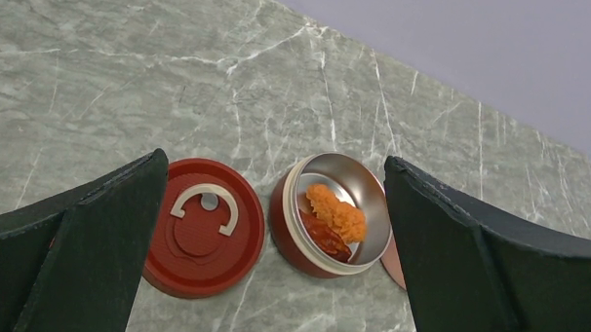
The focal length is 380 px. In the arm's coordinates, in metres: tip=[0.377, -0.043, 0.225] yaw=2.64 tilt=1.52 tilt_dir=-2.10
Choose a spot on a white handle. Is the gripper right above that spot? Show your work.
White handle: pixel (203, 188)
Going straight down, the gripper lands at: (157, 272)
Offset right in the image ≈ 0.022 m
Offset up in the image ≈ 0.070 m
Image right, in the arm's axes = (cos(yaw), sin(yaw)) = (cos(2.64), sin(2.64)) = (-0.877, 0.481)
Image up, in the arm's axes = (-sin(yaw), cos(yaw)) = (-0.481, -0.877)
Move = offset right · image right + offset up · image up = 0.022 · (-0.877, 0.481) + 0.070 · (-0.481, -0.877) = (-0.053, -0.051) m
New position = tip + move = (0.377, -0.043) + (-0.053, -0.051) = (0.324, -0.094) m
Length of the move = √((-0.053)² + (-0.051)²) = 0.074 m
Lined up (within 0.02 m)? 0.074 ≥ 0.02, so no
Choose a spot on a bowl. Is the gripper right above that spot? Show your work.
Bowl: pixel (356, 187)
Going straight down, the gripper lands at: (157, 272)
Offset right in the image ≈ 0.178 m
Offset up in the image ≈ 0.103 m
Image right, in the arm's axes = (cos(yaw), sin(yaw)) = (cos(2.64), sin(2.64)) = (-0.877, 0.481)
Image up, in the arm's axes = (-sin(yaw), cos(yaw)) = (-0.481, -0.877)
Move = offset right · image right + offset up · image up = 0.178 · (-0.877, 0.481) + 0.103 · (-0.481, -0.877) = (-0.206, -0.005) m
New position = tip + move = (0.377, -0.043) + (-0.206, -0.005) = (0.171, -0.048) m
Length of the move = √((-0.206)² + (-0.005)²) = 0.206 m
Lined up (within 0.02 m)? 0.206 ≥ 0.02, so no
